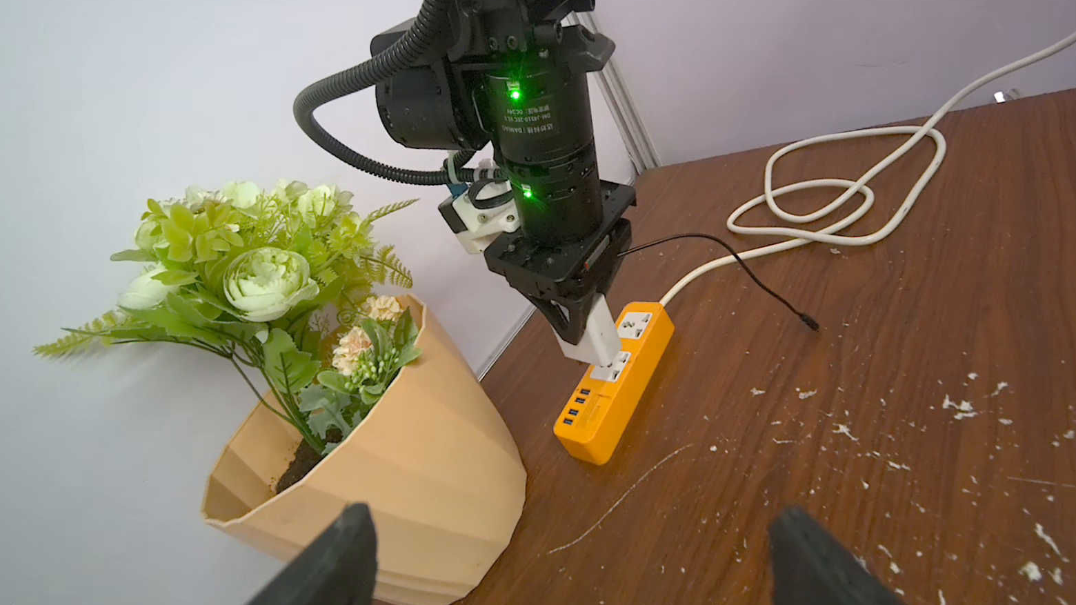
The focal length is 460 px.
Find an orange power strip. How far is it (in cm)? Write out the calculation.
Location: (592, 418)
Edge pixels: (575, 456), (651, 303)
Size in pixels = √((651 - 575)² + (456 - 303)²) = 171 px
Physical size ≈ 15.4 cm
Distance = focal length × physical size / size in pixels = 460 × 15.4 / 171 = 41.4 cm
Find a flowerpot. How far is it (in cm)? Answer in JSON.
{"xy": [427, 461], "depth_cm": 31.6}
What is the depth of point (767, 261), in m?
0.480
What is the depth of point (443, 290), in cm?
59.4
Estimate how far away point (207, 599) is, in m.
0.429
